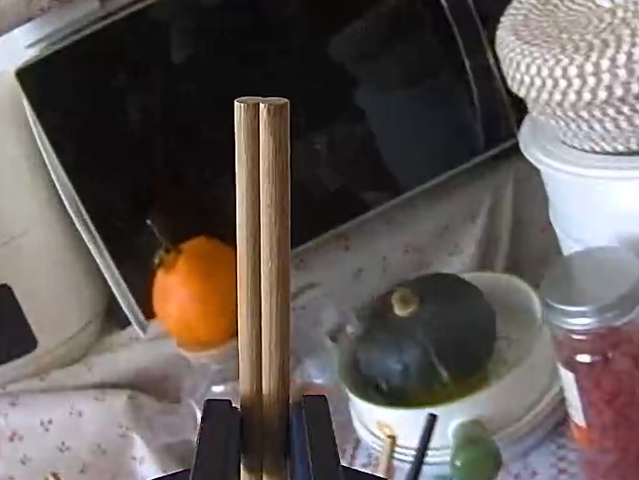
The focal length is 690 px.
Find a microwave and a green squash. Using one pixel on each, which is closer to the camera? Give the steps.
Microwave: at (362, 7), depth ≈ 54.7 cm
Green squash: at (424, 345), depth ≈ 43.7 cm
Compare the depths: 43.7 < 54.7
Closer to the camera: green squash
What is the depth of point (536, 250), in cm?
67.0
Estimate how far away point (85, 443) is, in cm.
59.9
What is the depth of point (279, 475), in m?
0.12
